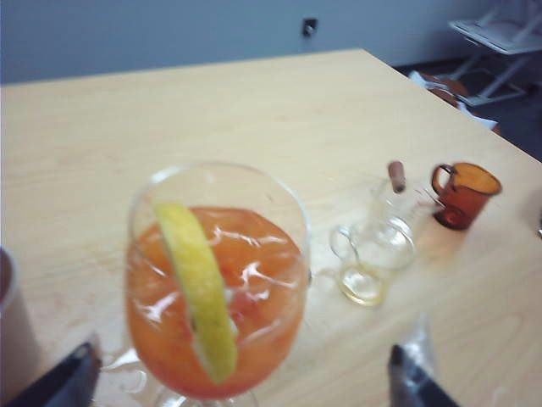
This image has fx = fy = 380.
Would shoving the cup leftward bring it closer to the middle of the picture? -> yes
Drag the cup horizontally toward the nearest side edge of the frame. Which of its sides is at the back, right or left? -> left
